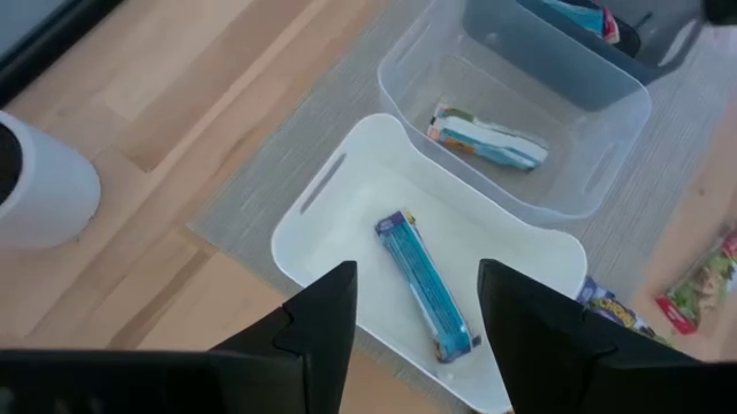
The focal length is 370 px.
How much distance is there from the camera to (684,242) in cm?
37.5

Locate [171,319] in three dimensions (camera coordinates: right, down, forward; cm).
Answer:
(-16.8, 9.0, 30.9)

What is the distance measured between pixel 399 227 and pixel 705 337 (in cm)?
31.8

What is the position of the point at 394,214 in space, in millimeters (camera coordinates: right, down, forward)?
(20, 3, 325)

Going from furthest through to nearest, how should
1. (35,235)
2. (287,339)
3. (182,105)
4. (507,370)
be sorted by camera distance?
1. (182,105)
2. (35,235)
3. (507,370)
4. (287,339)

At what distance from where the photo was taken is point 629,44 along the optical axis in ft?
1.353

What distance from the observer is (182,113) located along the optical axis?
1.157 ft

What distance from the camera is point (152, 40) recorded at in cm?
36.7

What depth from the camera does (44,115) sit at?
33.8 cm

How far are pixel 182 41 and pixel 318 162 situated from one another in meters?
0.187

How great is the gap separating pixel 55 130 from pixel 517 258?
0.438 m

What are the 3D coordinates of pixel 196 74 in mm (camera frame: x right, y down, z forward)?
(-172, -135, 364)

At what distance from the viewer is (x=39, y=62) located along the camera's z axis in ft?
1.127

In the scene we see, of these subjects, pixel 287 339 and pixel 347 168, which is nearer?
pixel 287 339

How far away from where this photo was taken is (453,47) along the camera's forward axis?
39.5 centimetres

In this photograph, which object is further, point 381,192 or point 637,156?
point 637,156

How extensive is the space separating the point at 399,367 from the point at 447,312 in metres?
0.064

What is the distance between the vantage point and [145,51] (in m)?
0.363

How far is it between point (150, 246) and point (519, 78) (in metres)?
0.396

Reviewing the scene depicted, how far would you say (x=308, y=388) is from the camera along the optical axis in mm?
65

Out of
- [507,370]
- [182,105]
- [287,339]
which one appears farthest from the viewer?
[182,105]

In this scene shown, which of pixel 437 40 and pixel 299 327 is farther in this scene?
pixel 437 40

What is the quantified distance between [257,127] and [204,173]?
2.58 inches
